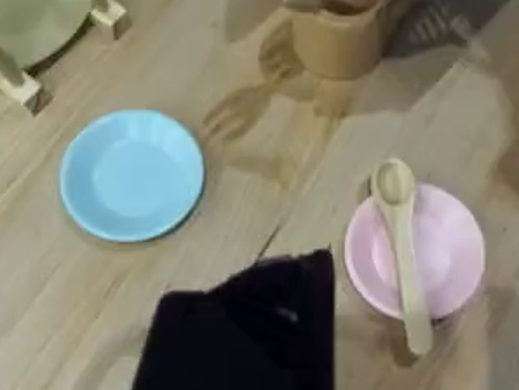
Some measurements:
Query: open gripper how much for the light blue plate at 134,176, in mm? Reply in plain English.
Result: To grasp the light blue plate at 134,176, the gripper must open about 80 mm.
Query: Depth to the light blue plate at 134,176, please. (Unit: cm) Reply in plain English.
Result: In camera coordinates, the light blue plate at 134,176 has a depth of 36.2 cm.
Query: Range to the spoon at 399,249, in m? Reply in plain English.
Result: In camera coordinates, the spoon at 399,249 has a depth of 0.352 m.
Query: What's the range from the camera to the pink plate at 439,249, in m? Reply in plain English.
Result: From where the picture was taken, the pink plate at 439,249 is about 0.359 m away.
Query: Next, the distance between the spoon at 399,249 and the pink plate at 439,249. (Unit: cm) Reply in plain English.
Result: The actual distance between the spoon at 399,249 and the pink plate at 439,249 is close to 2.5 cm.
